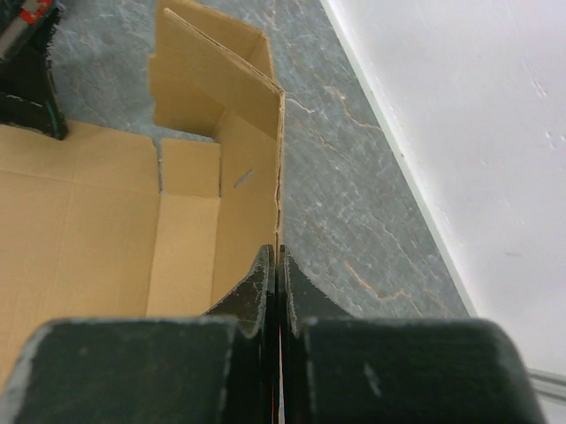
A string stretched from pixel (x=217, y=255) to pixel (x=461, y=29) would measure 38.1 cm.
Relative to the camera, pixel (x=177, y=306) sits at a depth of 33.0 cm.
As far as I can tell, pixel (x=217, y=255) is 33.0 cm from the camera.
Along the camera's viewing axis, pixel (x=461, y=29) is 40.3 cm out.
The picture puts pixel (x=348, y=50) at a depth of 50.1 cm.
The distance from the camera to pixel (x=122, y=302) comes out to 31.1 cm.
